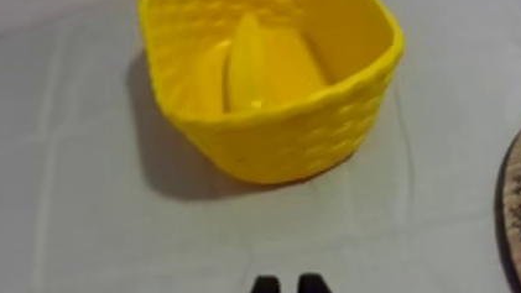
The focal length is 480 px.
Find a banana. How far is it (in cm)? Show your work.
Position in the image: (248, 64)
Edges: (228, 62), (265, 61)
Apparent span = √((265 - 228)² + (62 - 61)²) = 37 px
Actual span ≈ 3.9 cm
Distance from the camera = focal length · actual span / apparent span = 480 · 3.9 / 37 = 50.6 cm
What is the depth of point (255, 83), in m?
0.467
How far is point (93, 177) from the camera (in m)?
0.452
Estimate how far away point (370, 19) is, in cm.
36.8
